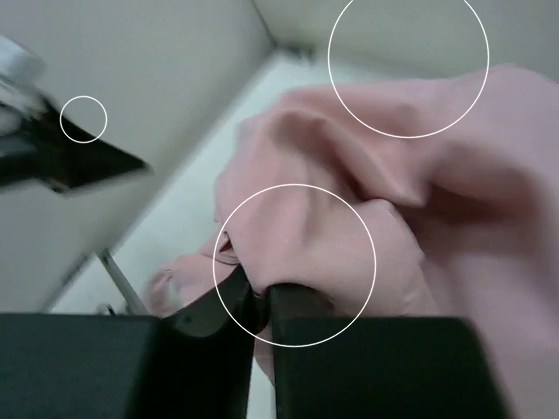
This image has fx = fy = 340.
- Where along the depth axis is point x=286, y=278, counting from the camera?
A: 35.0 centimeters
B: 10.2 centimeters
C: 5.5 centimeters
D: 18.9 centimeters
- B
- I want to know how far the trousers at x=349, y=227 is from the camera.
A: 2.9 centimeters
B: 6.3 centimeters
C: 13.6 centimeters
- C
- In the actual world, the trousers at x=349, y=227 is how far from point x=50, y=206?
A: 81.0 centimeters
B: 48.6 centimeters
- A
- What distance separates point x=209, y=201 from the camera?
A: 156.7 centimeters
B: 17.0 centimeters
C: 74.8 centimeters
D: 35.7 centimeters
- C
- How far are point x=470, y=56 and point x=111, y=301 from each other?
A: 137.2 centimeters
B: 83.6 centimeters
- B
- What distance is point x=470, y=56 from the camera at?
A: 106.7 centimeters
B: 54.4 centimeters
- B
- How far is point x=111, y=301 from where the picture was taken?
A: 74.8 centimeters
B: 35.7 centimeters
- A
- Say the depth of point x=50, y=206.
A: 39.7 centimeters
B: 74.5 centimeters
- B
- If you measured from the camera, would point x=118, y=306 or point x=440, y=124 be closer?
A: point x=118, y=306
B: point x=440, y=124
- B
